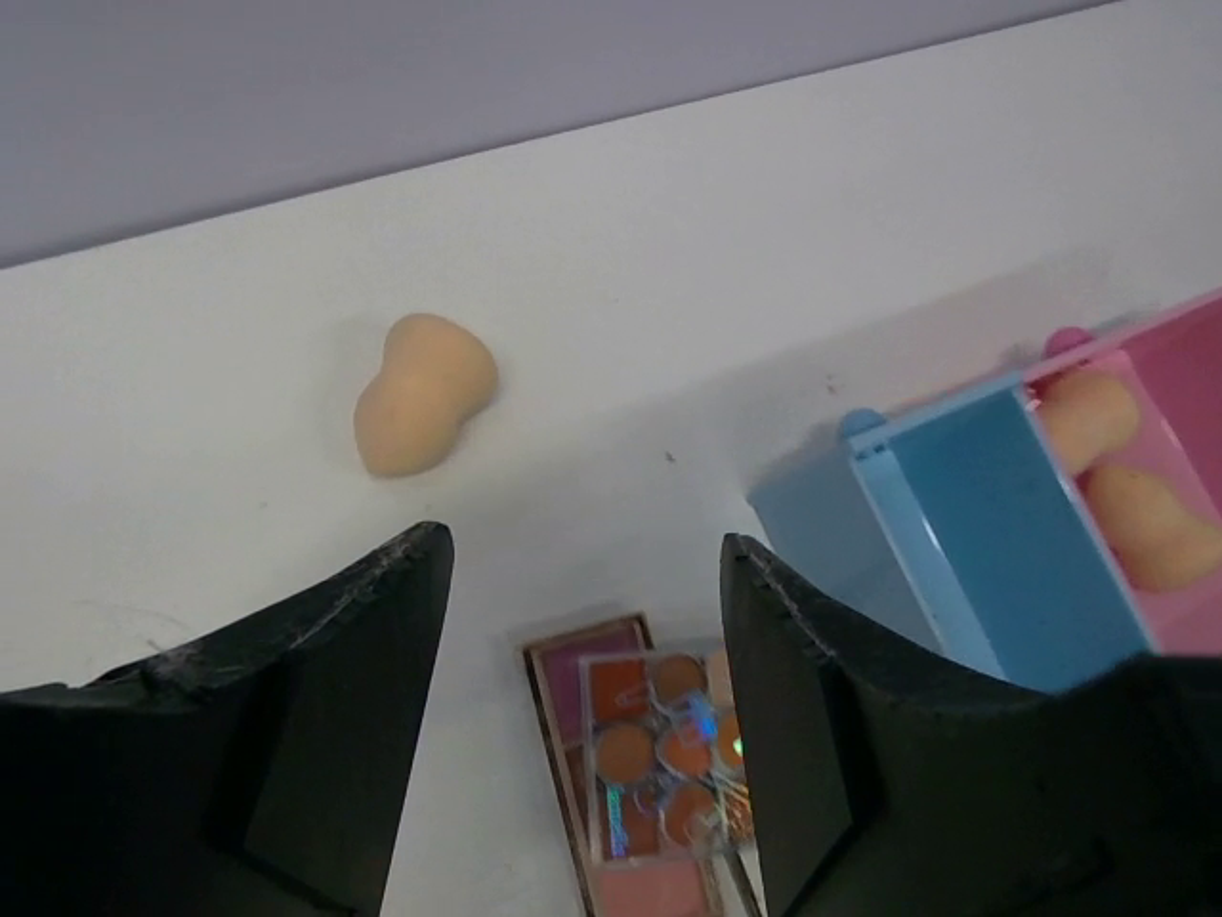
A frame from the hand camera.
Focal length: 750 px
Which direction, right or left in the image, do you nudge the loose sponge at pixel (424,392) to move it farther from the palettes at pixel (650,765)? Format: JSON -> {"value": "left"}
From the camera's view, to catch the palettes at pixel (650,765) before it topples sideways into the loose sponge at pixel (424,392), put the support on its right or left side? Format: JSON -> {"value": "left"}
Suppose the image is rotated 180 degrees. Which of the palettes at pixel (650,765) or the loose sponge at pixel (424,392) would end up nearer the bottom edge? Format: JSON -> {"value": "the loose sponge"}
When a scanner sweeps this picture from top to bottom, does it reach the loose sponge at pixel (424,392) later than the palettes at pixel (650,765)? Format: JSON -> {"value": "no"}
